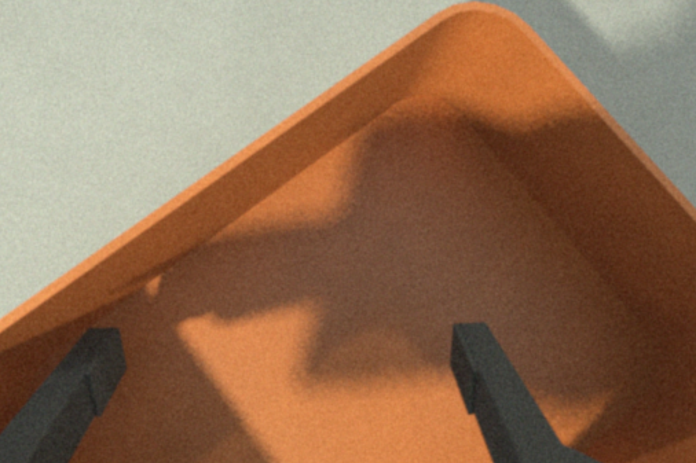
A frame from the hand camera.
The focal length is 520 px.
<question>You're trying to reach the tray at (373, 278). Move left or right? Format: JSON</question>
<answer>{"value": "right"}</answer>
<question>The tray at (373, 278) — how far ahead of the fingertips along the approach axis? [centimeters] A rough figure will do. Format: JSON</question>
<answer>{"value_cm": 3}</answer>
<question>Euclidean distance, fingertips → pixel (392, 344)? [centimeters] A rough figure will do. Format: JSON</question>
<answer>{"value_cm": 4}</answer>
